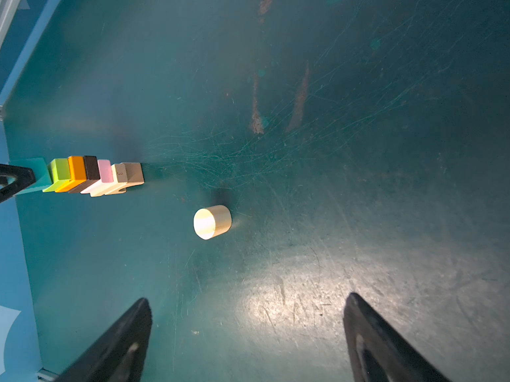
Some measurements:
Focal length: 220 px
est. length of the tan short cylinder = 4.2 cm.
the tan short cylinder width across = 2.9 cm.
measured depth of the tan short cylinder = 22.8 cm.
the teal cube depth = 23.9 cm.
